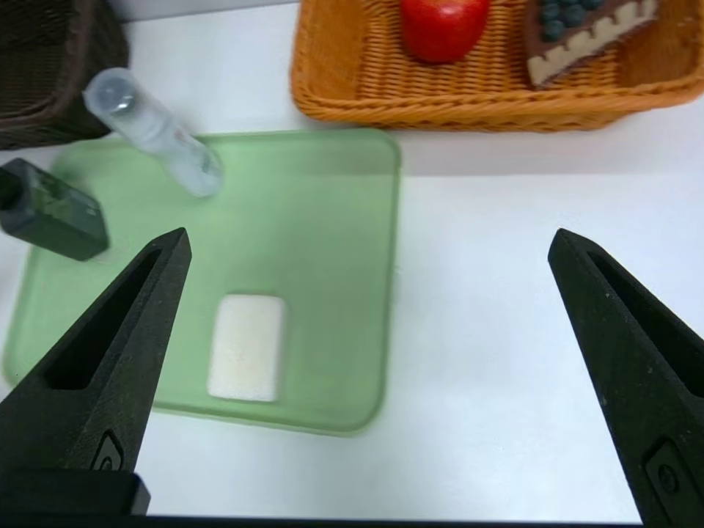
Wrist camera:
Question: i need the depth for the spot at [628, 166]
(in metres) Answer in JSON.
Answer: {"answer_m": 0.398}

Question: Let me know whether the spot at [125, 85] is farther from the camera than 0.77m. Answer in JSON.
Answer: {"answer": false}

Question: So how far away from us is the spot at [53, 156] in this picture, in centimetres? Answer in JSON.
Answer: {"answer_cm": 52.4}

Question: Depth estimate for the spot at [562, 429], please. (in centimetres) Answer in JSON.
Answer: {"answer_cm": 35.2}

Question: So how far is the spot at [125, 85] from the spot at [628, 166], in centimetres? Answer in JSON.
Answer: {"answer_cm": 39.3}

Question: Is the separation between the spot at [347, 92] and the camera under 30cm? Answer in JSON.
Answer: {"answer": false}

